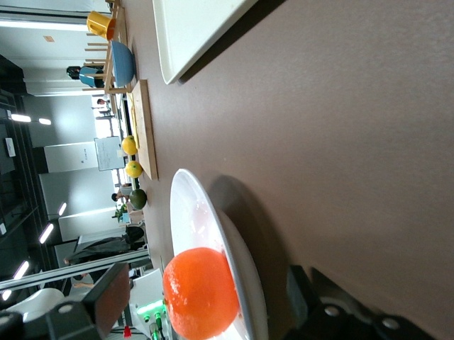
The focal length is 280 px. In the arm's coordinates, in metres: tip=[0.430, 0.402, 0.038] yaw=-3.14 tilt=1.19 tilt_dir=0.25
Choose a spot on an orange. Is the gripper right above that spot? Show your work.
Orange: at (201, 291)
Spot straight below the gripper: (249, 259)
Error right in the image ≈ -0.030 m
Error up in the image ≈ -0.042 m
Image right, in the arm's axes = (cos(yaw), sin(yaw)) = (cos(-3.14), sin(-3.14)) = (-1.000, -0.002)
Image up, in the arm's axes = (-sin(yaw), cos(yaw)) = (0.002, -1.000)
Move = error right * image right + error up * image up = -0.030 * (-1.000, -0.002) + (-0.042) * (0.002, -1.000) = (0.030, 0.042) m
Target = tip + move = (0.430, 0.402) + (0.030, 0.042) = (0.460, 0.444) m
Length of the move = sqrt(0.030^2 + 0.042^2) = 0.052 m
Lined up (within 0.02 m)? 0.052 >= 0.02, so no
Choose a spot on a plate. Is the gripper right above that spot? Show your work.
Plate: at (244, 284)
Spot straight below the gripper: (249, 259)
Error right in the image ≈ 0.020 m
Error up in the image ≈ 0.002 m
Image right, in the arm's axes = (cos(yaw), sin(yaw)) = (cos(-3.14), sin(-3.14)) = (-1.000, -0.002)
Image up, in the arm's axes = (-sin(yaw), cos(yaw)) = (0.002, -1.000)
Move = error right * image right + error up * image up = 0.020 * (-1.000, -0.002) + 0.002 * (0.002, -1.000) = (-0.020, -0.002) m
Target = tip + move = (0.430, 0.402) + (-0.020, -0.002) = (0.410, 0.400) m
Length of the move = sqrt((-0.020)^2 + (-0.002)^2) = 0.02010 m
Lined up (within 0.02 m)? 0.02010 >= 0.02, so no
